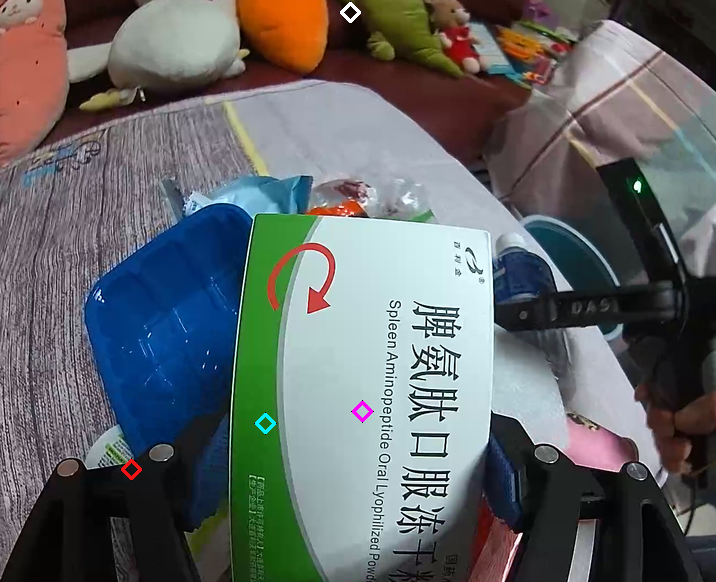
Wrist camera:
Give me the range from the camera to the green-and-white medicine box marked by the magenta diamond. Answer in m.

about 0.081 m

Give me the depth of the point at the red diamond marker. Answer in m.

about 0.058 m

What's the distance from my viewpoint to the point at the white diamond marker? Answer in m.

about 0.779 m

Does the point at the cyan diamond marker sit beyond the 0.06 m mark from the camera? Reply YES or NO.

YES

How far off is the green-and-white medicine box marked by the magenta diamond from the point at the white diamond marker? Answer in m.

about 1.111 m

